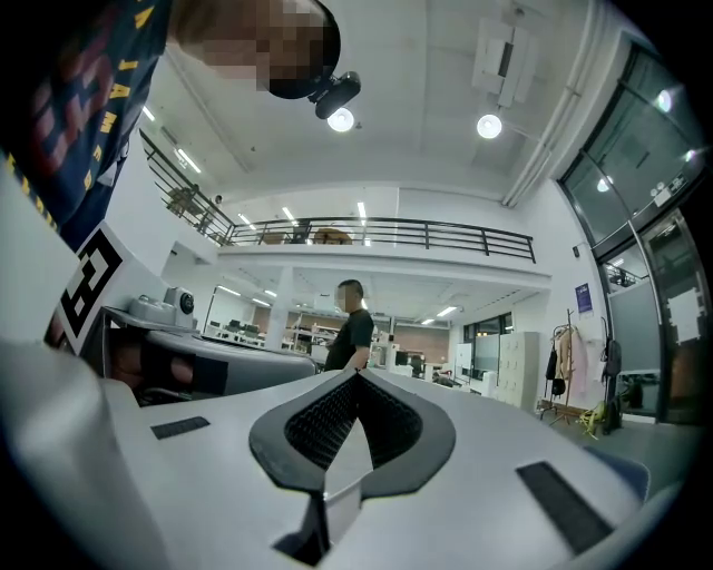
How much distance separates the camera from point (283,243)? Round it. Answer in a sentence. The depth is 3.9 m.
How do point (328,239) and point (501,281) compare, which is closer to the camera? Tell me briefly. point (501,281)
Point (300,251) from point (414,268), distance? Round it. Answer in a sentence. I get 2.1 m.
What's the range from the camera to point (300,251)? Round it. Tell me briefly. 3.1 m from the camera.
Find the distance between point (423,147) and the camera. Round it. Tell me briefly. Around 3.2 m.
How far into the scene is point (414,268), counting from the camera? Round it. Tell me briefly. Depth: 2.8 m.
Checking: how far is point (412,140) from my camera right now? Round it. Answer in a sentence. The camera is 3.2 m from point (412,140).
